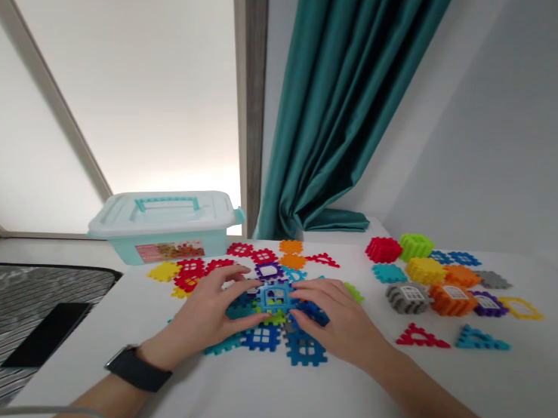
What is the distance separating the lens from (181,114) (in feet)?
3.888

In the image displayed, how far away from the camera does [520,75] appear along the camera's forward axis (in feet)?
2.518

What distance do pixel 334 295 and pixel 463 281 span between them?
32.5cm

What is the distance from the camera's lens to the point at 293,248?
0.535 m

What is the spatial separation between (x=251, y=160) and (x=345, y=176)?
0.397 meters

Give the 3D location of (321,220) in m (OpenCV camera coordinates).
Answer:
(0.205, 0.073, 1.135)

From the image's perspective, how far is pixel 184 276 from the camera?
42.3cm

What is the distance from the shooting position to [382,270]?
471 mm

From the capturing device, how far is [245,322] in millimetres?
289

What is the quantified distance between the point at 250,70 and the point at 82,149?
861mm

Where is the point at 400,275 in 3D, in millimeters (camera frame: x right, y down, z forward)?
(239, 175, 458)

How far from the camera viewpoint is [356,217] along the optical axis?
1165 millimetres

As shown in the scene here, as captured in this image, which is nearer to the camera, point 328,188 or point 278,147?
point 278,147

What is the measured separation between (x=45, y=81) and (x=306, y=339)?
1.334 meters

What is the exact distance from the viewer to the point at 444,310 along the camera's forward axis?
38.4 centimetres

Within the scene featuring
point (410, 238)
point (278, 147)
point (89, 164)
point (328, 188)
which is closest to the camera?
point (410, 238)

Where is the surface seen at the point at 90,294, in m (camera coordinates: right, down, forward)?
(-0.481, 0.289, 0.566)

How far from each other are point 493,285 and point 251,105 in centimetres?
96.4

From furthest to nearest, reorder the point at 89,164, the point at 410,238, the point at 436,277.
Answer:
the point at 89,164 → the point at 410,238 → the point at 436,277

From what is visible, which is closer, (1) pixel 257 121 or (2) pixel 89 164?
(1) pixel 257 121

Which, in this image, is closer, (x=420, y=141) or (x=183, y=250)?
(x=183, y=250)

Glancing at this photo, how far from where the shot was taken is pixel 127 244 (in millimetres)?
407

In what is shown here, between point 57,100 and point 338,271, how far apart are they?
1.263 m
